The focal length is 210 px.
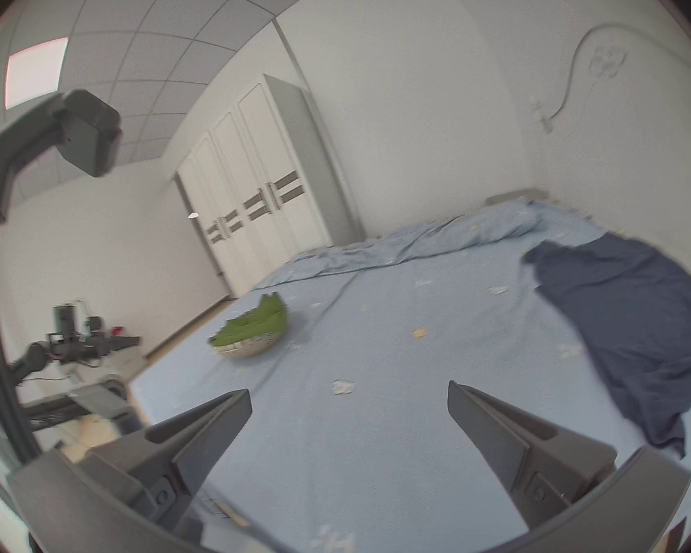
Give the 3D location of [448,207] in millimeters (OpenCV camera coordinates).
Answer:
(859, -580, 1640)

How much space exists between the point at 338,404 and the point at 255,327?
12.90 inches

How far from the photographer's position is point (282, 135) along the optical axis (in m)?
1.406

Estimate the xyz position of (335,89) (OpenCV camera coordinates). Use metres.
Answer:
(-0.083, -1.651, 1.534)

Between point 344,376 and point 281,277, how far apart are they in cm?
101.4

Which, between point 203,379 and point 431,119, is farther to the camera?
point 431,119

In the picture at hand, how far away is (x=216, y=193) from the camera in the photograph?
6.275ft

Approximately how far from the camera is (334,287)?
895 millimetres

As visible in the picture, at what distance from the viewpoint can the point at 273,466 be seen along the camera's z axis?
250 mm

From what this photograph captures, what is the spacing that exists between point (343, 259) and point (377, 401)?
2.719 ft

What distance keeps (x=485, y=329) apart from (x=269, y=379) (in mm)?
494

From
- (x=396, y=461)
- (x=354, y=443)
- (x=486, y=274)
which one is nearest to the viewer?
(x=396, y=461)

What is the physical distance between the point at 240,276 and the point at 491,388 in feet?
8.274

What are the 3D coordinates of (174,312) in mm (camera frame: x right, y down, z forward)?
(-2573, 513, 2651)

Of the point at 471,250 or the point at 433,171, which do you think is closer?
the point at 471,250

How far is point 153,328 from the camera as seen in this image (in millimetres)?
2337

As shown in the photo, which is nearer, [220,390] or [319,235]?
[220,390]

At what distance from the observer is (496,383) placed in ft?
0.850

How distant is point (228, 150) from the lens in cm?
163.0

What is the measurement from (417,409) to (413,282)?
448 millimetres

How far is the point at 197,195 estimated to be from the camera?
2.047 m

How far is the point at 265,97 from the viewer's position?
1294mm

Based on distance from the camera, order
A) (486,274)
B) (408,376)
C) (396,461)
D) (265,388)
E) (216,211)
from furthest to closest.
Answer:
(216,211) > (486,274) > (265,388) > (408,376) > (396,461)
